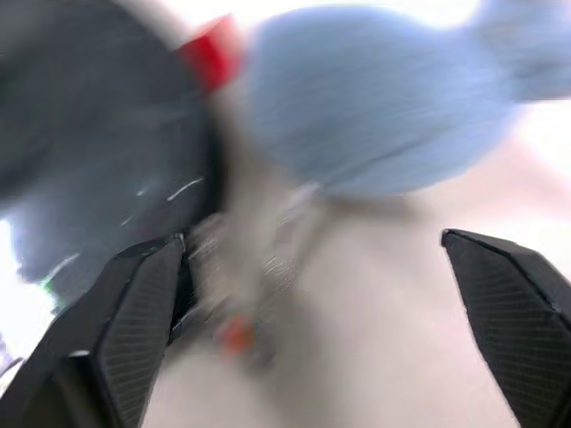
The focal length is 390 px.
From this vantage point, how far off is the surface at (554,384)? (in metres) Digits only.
0.066

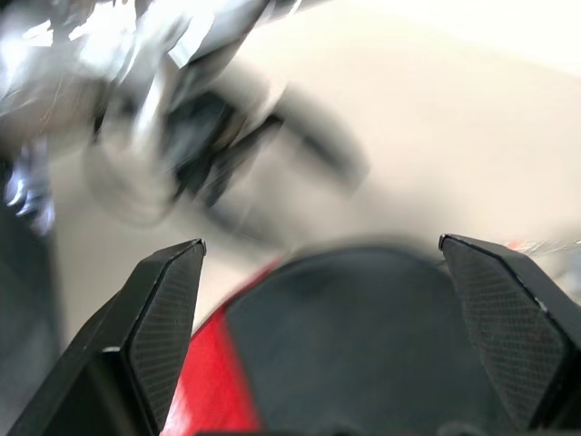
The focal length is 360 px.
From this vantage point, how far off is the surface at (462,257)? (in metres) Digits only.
0.093

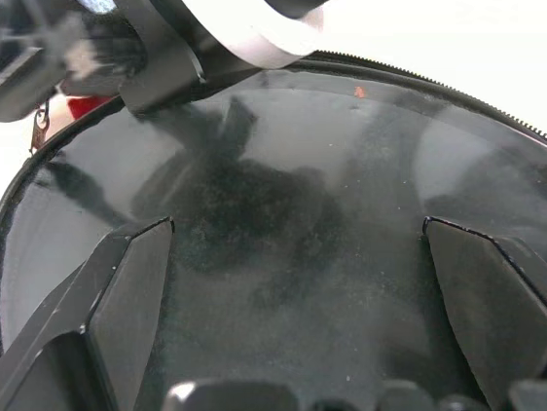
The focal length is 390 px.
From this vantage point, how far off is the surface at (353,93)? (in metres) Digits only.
0.145

